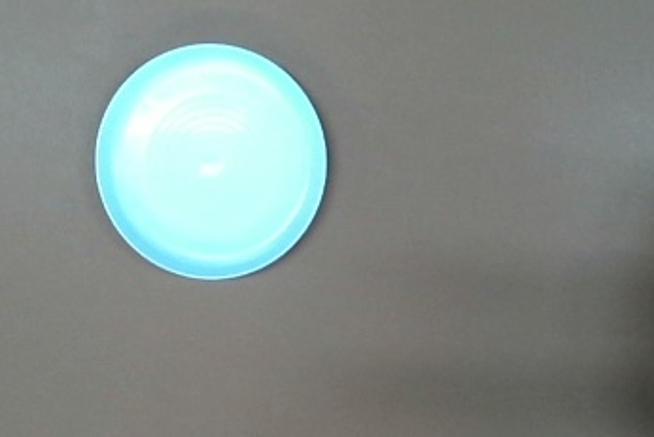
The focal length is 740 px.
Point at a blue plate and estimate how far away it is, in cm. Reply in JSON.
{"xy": [212, 157], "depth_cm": 59.3}
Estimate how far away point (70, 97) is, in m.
0.598
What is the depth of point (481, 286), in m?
0.609
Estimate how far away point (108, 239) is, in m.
0.616
